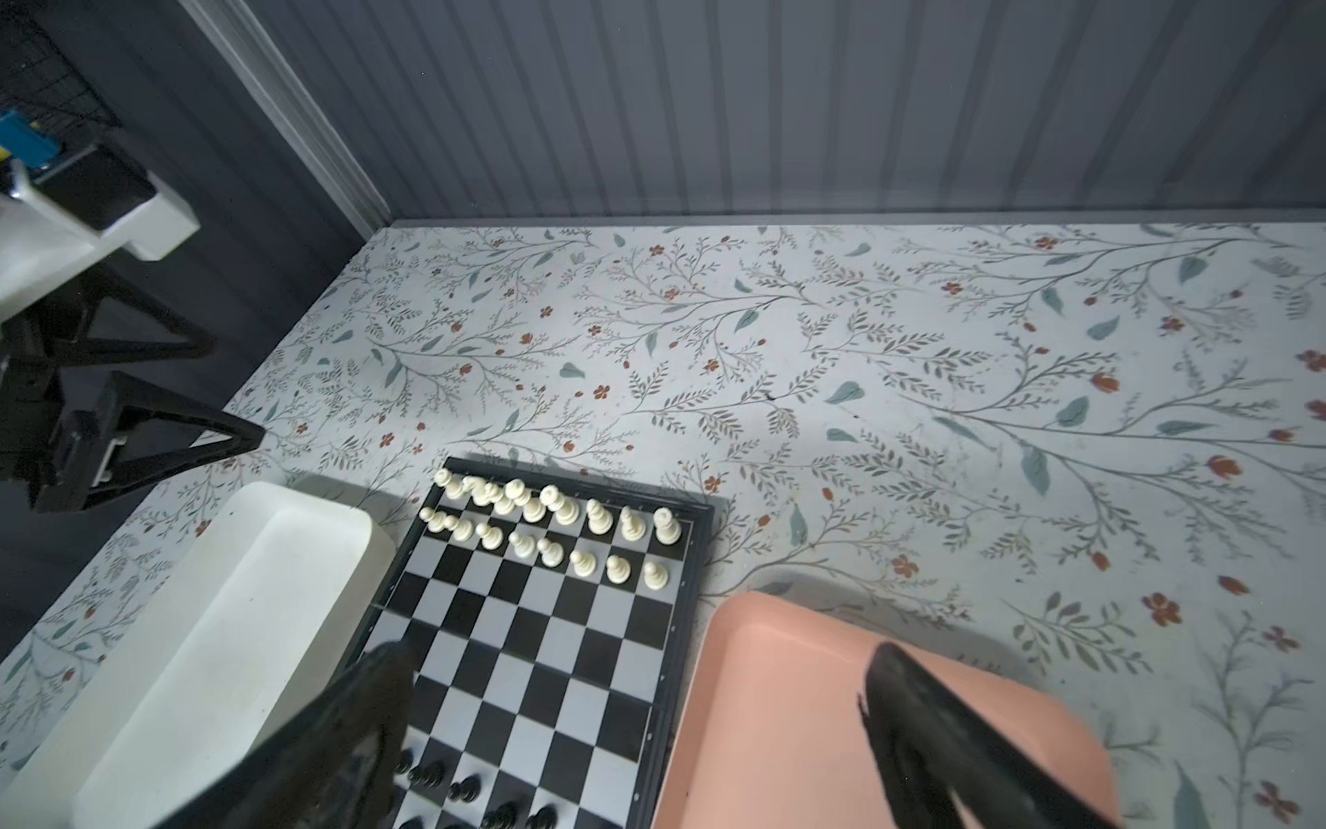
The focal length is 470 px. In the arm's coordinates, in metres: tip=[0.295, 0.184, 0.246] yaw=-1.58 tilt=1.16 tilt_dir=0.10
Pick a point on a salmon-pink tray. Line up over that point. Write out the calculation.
Salmon-pink tray: at (789, 716)
Where the gripper would land: (731, 756)
Error right in the image ≈ 0.036 m
Error up in the image ≈ 0.016 m
Image right, in the arm's axes = (cos(yaw), sin(yaw)) = (cos(-1.58), sin(-1.58)) = (-0.009, -1.000)
Image up, in the arm's axes = (-sin(yaw), cos(yaw)) = (1.000, -0.009)
Move = error right × image right + error up × image up = 0.036 × (-0.009, -1.000) + 0.016 × (1.000, -0.009) = (0.016, -0.036) m
New position = tip + move = (0.295, 0.184) + (0.016, -0.036) = (0.311, 0.148) m
Length of the move = √(0.016² + (-0.036)²) = 0.039 m
Already lined up (within 0.02 m)? 0.039 ≥ 0.02, so no
